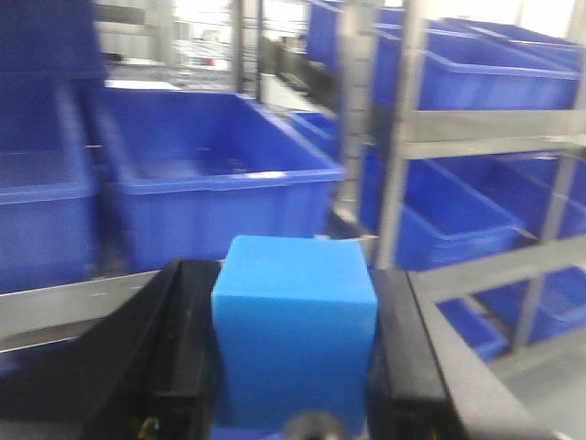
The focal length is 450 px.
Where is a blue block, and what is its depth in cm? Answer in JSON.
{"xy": [296, 298], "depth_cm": 9.0}
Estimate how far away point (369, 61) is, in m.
0.88
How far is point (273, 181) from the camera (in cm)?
71.4
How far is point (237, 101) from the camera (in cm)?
107.5
